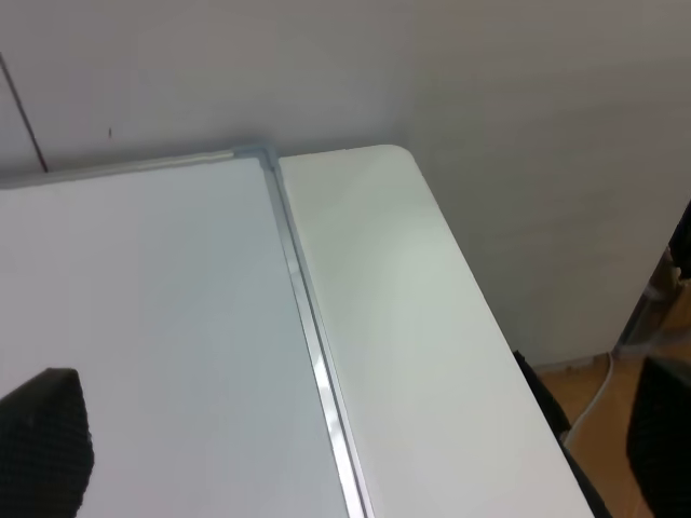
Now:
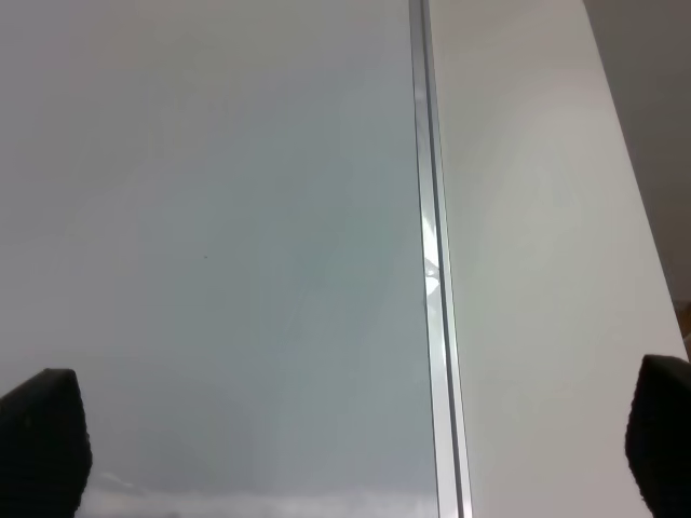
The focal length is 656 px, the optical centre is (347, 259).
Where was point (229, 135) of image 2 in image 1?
[121, 347]
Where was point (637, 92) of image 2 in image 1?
[473, 202]
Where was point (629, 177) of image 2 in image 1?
[470, 297]
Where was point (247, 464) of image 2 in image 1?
out of view
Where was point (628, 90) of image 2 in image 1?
[465, 202]
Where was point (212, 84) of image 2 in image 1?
[97, 303]
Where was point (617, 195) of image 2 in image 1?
[463, 316]
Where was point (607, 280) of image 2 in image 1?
[470, 394]
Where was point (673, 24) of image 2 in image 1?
[482, 147]
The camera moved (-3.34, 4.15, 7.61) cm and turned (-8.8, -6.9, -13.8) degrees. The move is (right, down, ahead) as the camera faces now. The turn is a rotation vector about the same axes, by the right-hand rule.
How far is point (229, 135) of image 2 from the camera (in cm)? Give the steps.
Same point in image 1: (121, 347)
Lens distortion: small
Corrected for the turn = (121, 347) rotated by (8.8, 6.9, 13.8) degrees = (204, 200)
Disparity in y = 200 - 135 = 65 px
Pixels from centre = 200 - 259 = -59 px
Depth = (focal length * move down - pixels from centre * move ahead) / disparity = (656 * 4.15 - (-59) * 7.61) / 65 = (2722.4 - (-448.99)) / 65 = 3171.39 / 65 = 48.8 cm
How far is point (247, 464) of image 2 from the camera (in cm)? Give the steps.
Same point in image 1: out of view, so can't triangulate
Depth ≈ 34.3 cm
